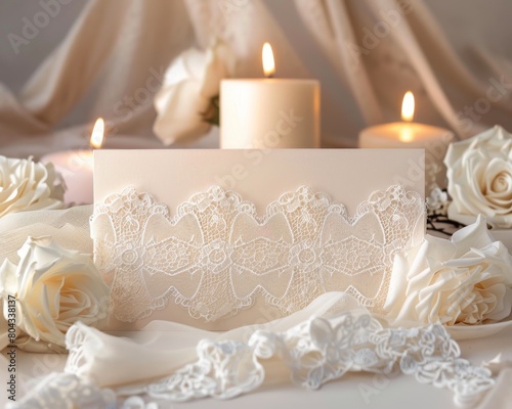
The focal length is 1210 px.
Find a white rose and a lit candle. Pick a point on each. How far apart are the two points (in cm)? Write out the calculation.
White rose: at (192, 93), depth ~ 99.4 cm
Lit candle: at (269, 110), depth ~ 85.3 cm
Gap in the image plane ~ 6.7 cm
Depth gap = 99.4 - 85.3 = 14.1 cm
Distance = sqrt(gap in the image plane**2 + depth gap**2) = sqrt(6.7**2 + 14.1**2) = 15.6 cm
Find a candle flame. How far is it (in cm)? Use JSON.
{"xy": [268, 60], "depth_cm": 89.1}
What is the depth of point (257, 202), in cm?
69.8
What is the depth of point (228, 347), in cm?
61.9
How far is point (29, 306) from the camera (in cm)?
65.7
